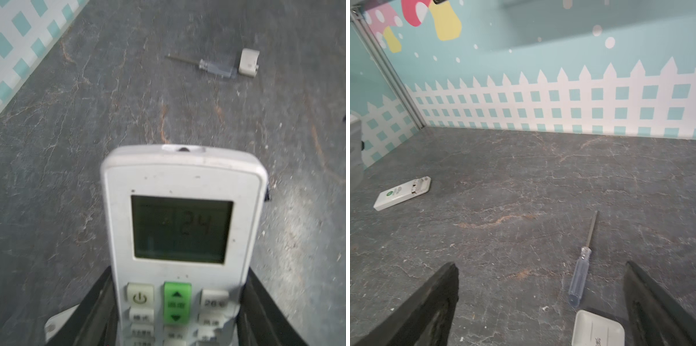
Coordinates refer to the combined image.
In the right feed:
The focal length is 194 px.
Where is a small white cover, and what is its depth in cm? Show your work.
Pixel: (597, 329)
Endpoints: (573, 327), (623, 327)
Span in pixels = 623 - 573 = 50 px
Actual span ≈ 5.6 cm
Distance = focal length * actual span / span in pixels = 194 * 5.6 / 50 = 21.7 cm
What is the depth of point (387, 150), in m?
0.789
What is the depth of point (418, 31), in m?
0.611
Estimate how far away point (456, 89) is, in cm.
68.9
